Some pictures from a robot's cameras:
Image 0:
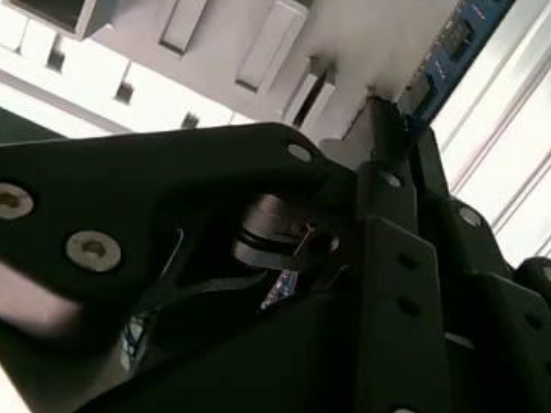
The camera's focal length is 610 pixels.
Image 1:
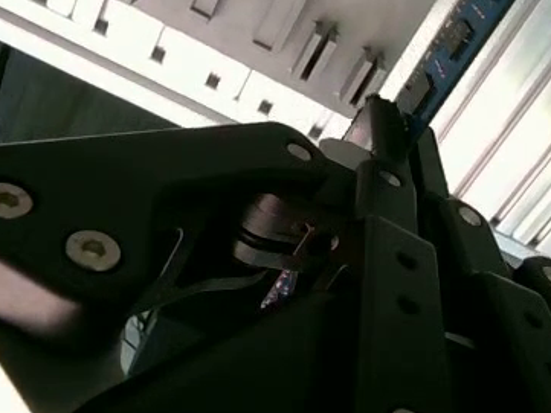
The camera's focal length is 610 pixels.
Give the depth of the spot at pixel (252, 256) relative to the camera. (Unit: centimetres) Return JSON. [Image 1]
{"answer_cm": 11.4}

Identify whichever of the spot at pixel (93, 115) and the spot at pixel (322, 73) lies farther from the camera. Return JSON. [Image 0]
{"answer": "spot at pixel (93, 115)"}

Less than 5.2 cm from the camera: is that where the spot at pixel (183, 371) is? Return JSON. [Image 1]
{"answer": false}

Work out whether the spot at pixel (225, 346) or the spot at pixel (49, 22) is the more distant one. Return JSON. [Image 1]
{"answer": "spot at pixel (49, 22)"}

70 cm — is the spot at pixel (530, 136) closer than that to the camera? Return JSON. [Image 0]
{"answer": true}

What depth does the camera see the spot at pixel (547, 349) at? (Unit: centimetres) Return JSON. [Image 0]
{"answer_cm": 8.8}

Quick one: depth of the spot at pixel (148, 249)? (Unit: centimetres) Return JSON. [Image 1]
{"answer_cm": 8.2}

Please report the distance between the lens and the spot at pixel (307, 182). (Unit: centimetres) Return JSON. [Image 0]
{"answer_cm": 11.4}

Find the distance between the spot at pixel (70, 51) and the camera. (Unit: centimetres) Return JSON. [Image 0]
{"answer_cm": 34.4}

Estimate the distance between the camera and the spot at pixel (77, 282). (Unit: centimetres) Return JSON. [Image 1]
{"answer_cm": 7.3}

